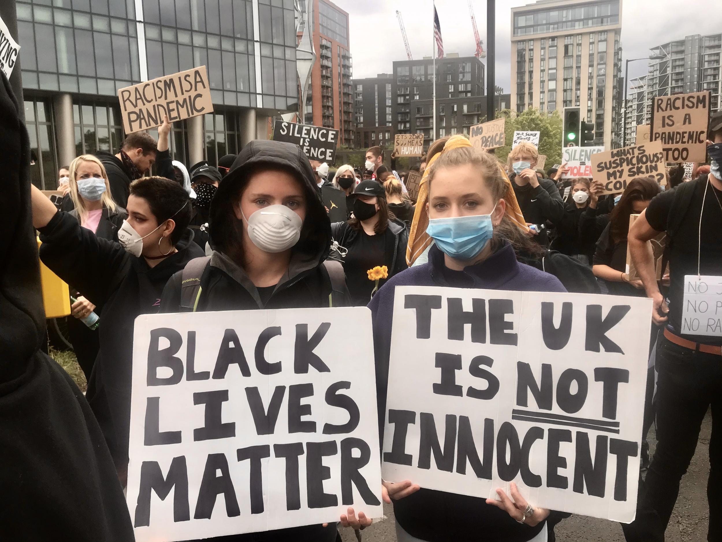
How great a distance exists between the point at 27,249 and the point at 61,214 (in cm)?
194

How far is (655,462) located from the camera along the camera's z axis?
2727 mm

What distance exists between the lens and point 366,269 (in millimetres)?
4828

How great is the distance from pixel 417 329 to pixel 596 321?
0.54 meters

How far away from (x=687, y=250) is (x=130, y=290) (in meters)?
2.73

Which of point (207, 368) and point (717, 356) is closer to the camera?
point (207, 368)

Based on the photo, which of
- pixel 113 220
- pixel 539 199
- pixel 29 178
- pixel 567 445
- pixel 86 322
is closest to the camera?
pixel 29 178

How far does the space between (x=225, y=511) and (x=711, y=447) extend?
2.37 metres

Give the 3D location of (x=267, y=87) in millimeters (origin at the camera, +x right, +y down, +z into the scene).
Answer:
(-6105, -12022, 35562)

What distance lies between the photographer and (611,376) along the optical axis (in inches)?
63.7

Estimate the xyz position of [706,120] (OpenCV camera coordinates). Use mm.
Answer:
(3997, -1736, 6270)

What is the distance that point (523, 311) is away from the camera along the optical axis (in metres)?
1.68

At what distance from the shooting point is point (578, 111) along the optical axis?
971cm

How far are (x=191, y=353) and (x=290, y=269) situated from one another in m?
0.47

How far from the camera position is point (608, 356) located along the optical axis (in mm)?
1622

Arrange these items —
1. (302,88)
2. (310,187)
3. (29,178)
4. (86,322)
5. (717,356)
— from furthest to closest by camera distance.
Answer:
(302,88), (86,322), (717,356), (310,187), (29,178)

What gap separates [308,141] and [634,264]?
5.95 meters

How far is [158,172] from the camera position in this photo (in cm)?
524

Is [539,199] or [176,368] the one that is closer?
[176,368]

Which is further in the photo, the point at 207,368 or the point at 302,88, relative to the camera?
the point at 302,88

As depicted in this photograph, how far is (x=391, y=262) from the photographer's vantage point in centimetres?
482

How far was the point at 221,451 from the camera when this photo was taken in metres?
1.62

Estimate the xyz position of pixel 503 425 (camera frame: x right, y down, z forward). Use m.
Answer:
(0.44, 0.47, 1.67)
